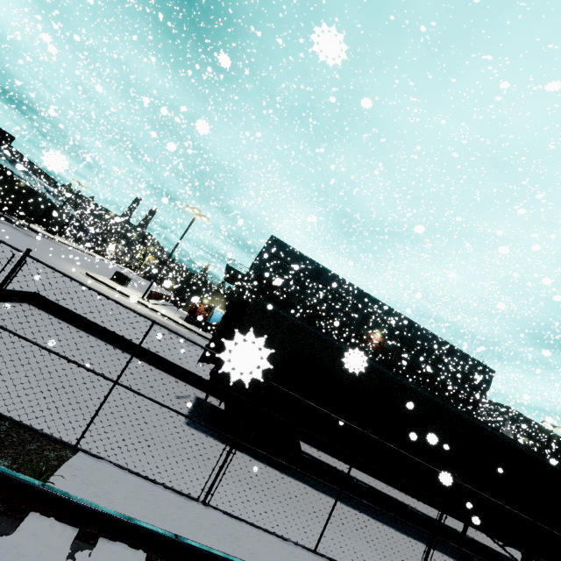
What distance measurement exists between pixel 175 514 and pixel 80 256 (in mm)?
45435

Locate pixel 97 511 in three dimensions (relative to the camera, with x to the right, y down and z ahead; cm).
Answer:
(-190, 240, 291)

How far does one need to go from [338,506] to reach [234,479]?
11.5ft

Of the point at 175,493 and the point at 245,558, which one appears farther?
the point at 175,493

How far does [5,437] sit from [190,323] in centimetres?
2558

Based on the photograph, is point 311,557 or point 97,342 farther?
point 97,342

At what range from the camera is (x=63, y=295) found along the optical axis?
1181 centimetres

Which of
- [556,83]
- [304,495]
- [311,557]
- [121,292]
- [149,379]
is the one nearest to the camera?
[556,83]

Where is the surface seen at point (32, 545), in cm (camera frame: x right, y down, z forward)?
(-221, 236, 250)

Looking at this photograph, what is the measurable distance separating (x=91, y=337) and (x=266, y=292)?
27.9m

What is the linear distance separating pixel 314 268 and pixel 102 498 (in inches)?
1466

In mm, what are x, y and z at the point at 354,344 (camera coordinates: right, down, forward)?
(10447, 8963, 39562)

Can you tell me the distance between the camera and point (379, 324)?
135 feet

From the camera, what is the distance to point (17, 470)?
3111 mm

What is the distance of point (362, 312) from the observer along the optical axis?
132 feet

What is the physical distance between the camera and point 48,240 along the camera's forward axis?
122ft

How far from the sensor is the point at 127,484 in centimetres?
378

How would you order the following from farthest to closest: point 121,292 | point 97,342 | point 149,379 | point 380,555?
point 121,292 → point 97,342 → point 149,379 → point 380,555

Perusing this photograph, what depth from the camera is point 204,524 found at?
3785mm

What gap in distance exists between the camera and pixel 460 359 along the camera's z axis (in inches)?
1703

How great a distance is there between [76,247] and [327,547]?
59923 mm

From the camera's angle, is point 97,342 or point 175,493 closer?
point 175,493

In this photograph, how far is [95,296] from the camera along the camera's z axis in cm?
1688
